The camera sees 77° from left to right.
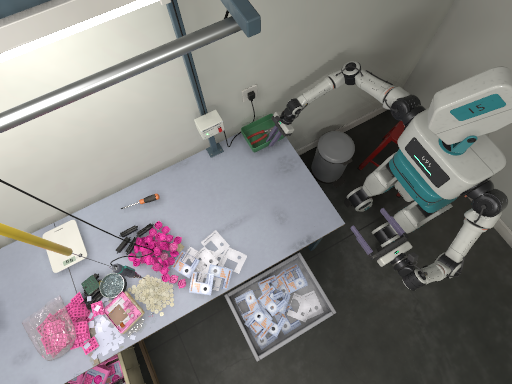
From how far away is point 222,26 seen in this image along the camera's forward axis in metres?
0.50

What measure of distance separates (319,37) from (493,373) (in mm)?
2234

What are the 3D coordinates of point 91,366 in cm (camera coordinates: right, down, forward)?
(-70.6, 74.8, 137.6)

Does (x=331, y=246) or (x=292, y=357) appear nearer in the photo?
(x=292, y=357)

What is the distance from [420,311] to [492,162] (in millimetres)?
1352

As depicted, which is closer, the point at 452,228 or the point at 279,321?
the point at 279,321

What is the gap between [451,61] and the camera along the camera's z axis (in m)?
2.01

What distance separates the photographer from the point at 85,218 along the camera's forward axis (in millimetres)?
1622

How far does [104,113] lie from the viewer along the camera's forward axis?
123.4 centimetres

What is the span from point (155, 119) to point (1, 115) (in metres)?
0.98

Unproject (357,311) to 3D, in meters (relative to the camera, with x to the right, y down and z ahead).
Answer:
(0.674, 0.793, 2.130)

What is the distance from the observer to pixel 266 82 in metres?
1.58

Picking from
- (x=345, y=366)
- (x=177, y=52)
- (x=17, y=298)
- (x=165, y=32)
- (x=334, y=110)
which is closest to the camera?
(x=177, y=52)

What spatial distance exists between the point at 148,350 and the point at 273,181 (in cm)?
139.4

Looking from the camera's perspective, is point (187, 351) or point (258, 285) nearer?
point (258, 285)

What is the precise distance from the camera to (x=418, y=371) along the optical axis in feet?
6.54

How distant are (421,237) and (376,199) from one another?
0.41 meters

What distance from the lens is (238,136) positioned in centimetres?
177.7

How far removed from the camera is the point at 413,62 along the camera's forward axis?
2219 mm

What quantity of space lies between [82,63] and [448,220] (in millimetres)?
2440

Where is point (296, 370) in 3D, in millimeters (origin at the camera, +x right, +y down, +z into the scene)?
(254, 1119, 2012)

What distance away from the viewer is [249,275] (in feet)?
4.92

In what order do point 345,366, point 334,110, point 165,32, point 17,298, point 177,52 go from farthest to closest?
point 334,110, point 345,366, point 17,298, point 165,32, point 177,52
